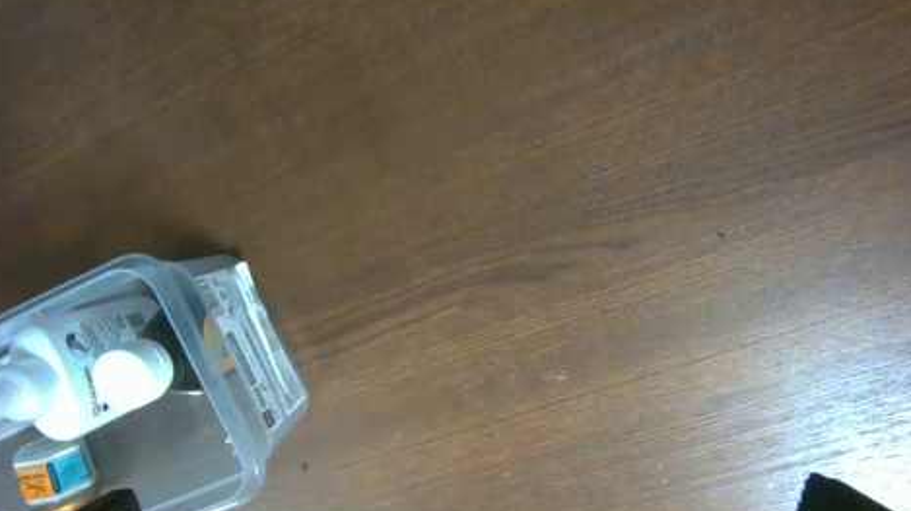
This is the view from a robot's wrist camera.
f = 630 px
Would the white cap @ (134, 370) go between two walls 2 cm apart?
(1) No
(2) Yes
(1) No
